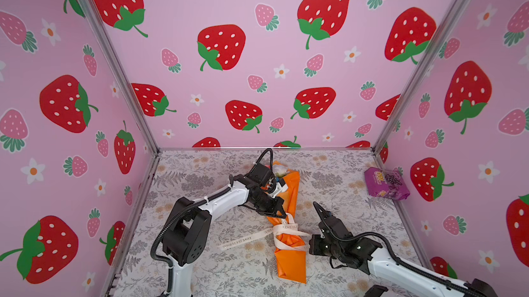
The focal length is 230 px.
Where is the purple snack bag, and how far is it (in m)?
(385, 184), 1.021 m
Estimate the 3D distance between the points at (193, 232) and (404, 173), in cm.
100.3
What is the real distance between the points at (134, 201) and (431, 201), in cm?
125.2
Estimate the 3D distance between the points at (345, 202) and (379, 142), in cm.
44.2
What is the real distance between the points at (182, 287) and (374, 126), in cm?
110.8
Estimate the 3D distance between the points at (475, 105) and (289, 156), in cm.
71.7
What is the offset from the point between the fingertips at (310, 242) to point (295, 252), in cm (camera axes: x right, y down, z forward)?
-6.0, 2.7, -3.1
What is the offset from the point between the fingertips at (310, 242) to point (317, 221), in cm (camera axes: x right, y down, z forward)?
5.8, -5.3, 11.2
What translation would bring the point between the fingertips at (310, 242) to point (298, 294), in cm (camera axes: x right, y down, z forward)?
-5.7, 15.9, -6.5
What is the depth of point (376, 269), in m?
0.563
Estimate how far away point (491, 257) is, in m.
0.667
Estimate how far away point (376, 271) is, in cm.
56.5
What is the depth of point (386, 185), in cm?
102.0
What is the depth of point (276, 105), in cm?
109.2
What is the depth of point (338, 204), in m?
1.027
